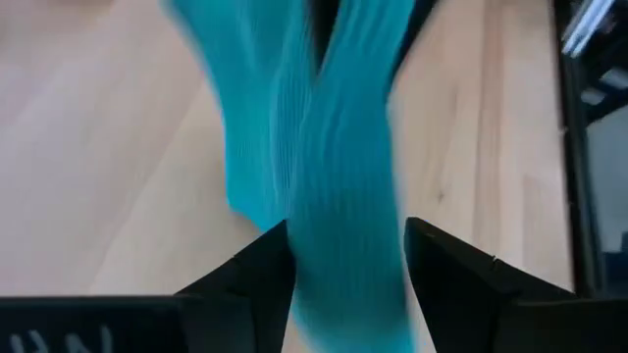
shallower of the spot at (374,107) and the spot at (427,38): spot at (374,107)
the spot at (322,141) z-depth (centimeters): 7.6
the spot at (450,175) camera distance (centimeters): 26.9
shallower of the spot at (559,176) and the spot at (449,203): spot at (449,203)
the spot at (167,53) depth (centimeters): 24.6
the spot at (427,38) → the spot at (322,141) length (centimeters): 31.2
